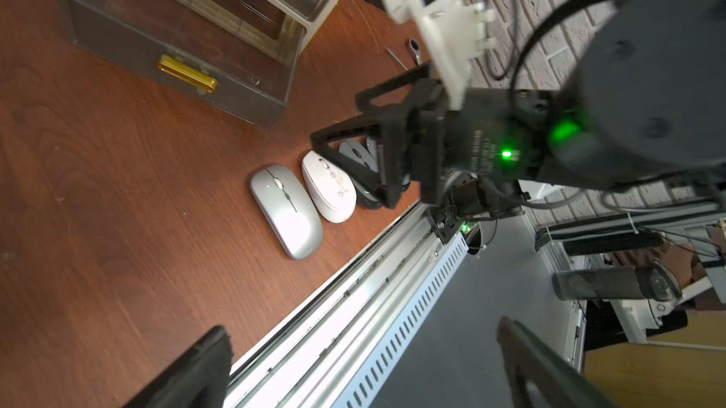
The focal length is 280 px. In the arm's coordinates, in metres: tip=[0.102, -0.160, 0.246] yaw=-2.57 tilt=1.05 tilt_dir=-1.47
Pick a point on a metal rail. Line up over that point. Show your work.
Metal rail: pixel (364, 305)
Spot straight below the gripper: (212, 314)
Offset right in the image ≈ 0.185 m
Offset up in the image ≈ 0.006 m
Image right, in the arm's axes = (cos(yaw), sin(yaw)) = (cos(-2.57), sin(-2.57)) = (-0.841, -0.541)
Image up, in the arm's axes = (-sin(yaw), cos(yaw)) = (0.541, -0.841)
Move = offset right · image right + offset up · image up = 0.185 · (-0.841, -0.541) + 0.006 · (0.541, -0.841) = (-0.152, -0.105) m
New position = tip + move = (0.102, -0.160) + (-0.152, -0.105) = (-0.050, -0.265) m
Length of the move = √((-0.152)² + (-0.105)²) = 0.185 m
Lined up before moving (within 0.02 m)? 0.185 ≥ 0.02, so no
